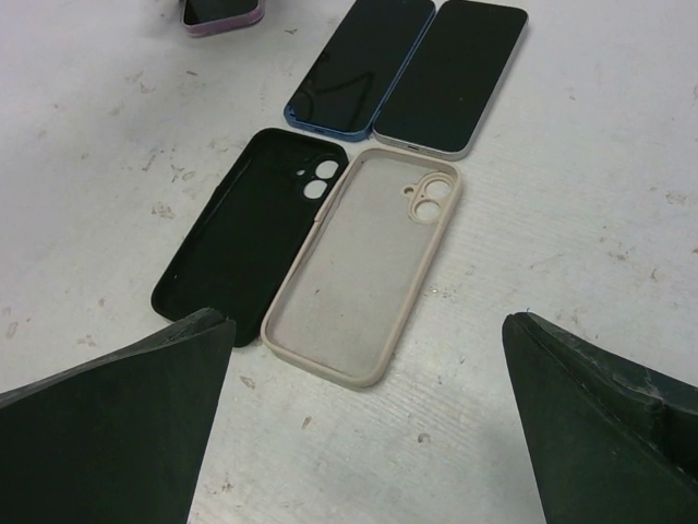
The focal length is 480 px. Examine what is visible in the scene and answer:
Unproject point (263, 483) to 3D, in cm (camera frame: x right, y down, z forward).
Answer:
(-4.4, 11.4, 24.5)

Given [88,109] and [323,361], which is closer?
[323,361]

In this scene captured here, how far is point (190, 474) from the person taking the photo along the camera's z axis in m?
0.122

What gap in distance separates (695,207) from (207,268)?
0.299 metres

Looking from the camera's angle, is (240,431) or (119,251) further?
(119,251)

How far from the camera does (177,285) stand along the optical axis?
30.6cm

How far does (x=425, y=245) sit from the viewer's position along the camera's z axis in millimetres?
285

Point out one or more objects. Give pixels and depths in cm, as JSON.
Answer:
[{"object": "blue-edged phone", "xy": [361, 67], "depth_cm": 36.1}, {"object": "silver-edged phone", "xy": [450, 74], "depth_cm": 33.9}, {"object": "empty black case", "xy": [249, 235], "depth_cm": 31.3}, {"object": "empty beige case", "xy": [370, 266], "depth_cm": 28.6}]

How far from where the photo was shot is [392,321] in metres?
0.268

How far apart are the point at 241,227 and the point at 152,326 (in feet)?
0.273

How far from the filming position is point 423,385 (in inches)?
9.90

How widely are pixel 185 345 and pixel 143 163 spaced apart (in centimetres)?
29.4

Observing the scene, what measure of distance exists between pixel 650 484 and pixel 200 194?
12.77 inches

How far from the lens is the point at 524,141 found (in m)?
0.310

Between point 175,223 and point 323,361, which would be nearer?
point 323,361

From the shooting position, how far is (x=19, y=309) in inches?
12.98

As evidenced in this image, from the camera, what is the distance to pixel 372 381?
0.253m

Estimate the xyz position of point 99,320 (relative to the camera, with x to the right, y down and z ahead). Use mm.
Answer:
(-160, 38, 312)
